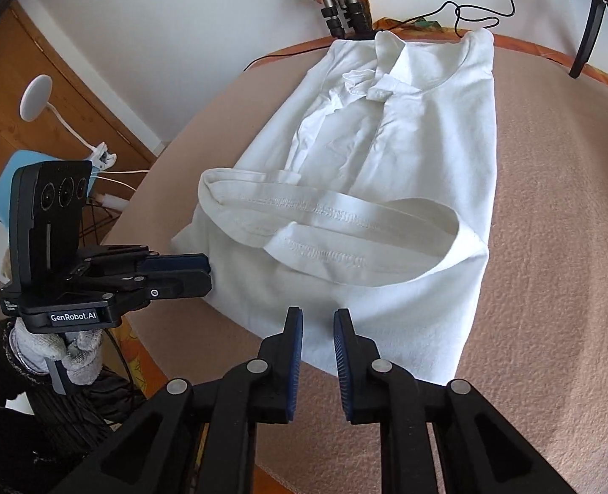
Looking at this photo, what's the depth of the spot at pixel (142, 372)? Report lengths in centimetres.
18.6 centimetres

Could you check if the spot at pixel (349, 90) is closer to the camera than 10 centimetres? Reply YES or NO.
NO

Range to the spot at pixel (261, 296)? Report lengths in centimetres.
14.5 centimetres

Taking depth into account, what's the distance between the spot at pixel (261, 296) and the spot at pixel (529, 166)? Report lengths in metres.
0.202 metres

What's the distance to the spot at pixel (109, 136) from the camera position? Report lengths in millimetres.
1155 millimetres

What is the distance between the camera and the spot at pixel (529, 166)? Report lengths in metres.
0.125 metres

